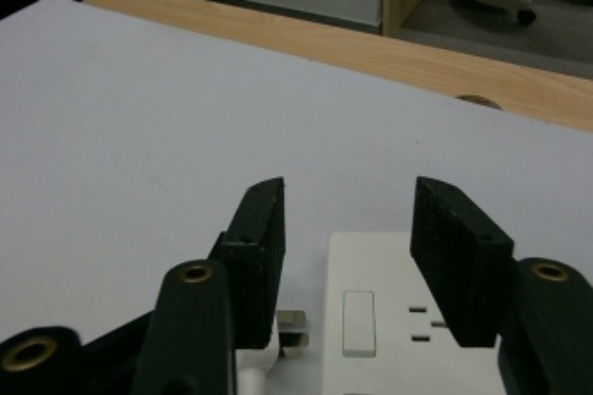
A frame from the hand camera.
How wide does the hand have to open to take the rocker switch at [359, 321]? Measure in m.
0.014

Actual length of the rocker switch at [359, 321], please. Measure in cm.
2.8

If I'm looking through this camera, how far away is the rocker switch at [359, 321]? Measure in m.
0.170

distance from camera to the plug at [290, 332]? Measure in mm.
179

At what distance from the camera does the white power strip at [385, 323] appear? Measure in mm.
170

